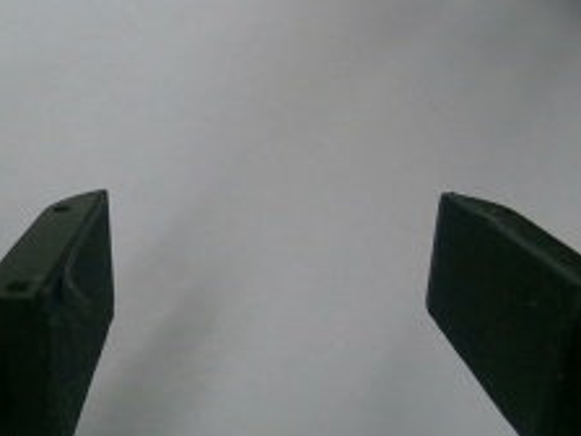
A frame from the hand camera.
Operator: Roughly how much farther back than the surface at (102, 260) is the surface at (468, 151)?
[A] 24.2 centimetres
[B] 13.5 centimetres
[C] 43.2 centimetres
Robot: [B] 13.5 centimetres
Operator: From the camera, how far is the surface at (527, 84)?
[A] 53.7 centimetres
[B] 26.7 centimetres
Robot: [B] 26.7 centimetres
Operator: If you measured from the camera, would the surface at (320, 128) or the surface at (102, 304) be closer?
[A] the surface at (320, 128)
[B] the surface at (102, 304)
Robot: [B] the surface at (102, 304)
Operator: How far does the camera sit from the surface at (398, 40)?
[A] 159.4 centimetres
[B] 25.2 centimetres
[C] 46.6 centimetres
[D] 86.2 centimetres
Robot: [B] 25.2 centimetres
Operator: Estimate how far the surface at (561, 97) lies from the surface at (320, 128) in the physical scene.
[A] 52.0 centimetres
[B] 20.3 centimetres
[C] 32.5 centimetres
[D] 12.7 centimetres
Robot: [D] 12.7 centimetres
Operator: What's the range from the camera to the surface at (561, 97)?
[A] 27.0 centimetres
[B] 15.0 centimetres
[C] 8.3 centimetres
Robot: [A] 27.0 centimetres
